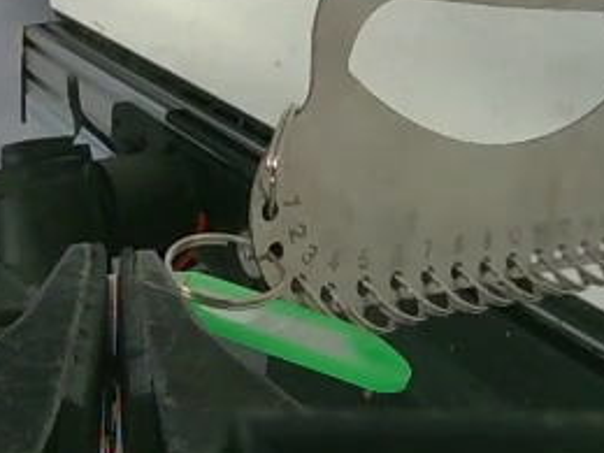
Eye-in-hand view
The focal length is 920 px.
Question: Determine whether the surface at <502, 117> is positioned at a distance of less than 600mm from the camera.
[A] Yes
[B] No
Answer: [A] Yes

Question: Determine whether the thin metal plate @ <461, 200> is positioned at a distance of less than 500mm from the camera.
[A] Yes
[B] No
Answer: [A] Yes

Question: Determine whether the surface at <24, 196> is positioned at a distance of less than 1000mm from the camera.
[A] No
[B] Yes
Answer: [B] Yes

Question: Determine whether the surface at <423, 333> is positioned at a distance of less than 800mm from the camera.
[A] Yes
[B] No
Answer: [A] Yes

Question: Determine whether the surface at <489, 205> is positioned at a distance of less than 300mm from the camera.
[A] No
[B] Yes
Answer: [B] Yes

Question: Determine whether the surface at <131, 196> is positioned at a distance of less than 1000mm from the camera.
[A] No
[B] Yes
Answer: [B] Yes

